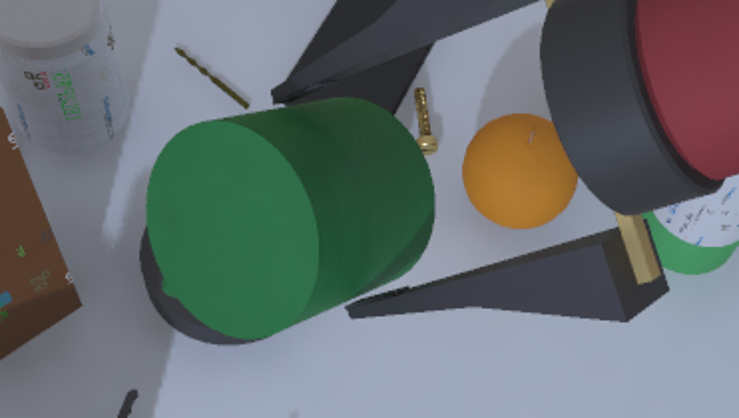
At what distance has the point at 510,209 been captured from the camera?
2.255 feet

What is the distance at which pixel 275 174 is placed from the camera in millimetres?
403

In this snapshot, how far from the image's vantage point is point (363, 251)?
0.423 m

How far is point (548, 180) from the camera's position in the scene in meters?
0.679

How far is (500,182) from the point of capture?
68.1cm

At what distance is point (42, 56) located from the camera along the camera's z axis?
2.154 ft

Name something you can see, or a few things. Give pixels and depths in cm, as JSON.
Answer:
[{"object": "jar", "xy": [54, 54], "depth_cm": 65.7}]

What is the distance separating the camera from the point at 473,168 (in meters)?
0.695
